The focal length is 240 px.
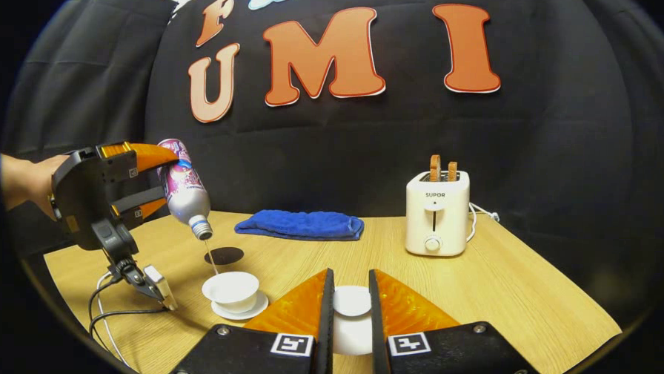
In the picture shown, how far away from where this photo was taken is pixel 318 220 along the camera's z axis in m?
0.667

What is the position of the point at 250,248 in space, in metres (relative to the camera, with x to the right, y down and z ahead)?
(-0.199, 0.174, 0.540)

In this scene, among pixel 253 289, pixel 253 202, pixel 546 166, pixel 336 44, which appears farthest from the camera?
pixel 253 202

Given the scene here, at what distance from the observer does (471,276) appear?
1.036 feet

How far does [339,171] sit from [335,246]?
0.818 feet

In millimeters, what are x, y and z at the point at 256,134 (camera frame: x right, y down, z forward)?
(-247, -188, 725)

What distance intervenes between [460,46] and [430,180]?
0.389 m

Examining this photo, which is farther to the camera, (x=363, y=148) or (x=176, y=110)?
(x=176, y=110)

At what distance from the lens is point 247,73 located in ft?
2.228

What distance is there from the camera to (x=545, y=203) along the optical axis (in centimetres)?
44.3

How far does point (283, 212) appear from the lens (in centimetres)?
74.1

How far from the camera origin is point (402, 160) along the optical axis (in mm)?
602

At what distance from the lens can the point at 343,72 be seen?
0.567 m

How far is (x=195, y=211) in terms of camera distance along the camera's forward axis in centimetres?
29.0

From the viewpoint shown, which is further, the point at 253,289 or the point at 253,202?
the point at 253,202

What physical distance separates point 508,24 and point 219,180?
109.3 centimetres

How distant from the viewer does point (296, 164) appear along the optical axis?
28.01 inches

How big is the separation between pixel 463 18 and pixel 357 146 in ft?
1.648

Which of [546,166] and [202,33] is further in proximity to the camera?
[202,33]

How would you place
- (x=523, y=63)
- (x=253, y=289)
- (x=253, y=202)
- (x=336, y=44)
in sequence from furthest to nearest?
(x=253, y=202) > (x=336, y=44) > (x=523, y=63) > (x=253, y=289)

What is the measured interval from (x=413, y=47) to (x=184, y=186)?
60.0 centimetres

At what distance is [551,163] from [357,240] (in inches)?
22.11

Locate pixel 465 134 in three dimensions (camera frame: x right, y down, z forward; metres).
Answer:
(0.331, -0.143, 0.509)
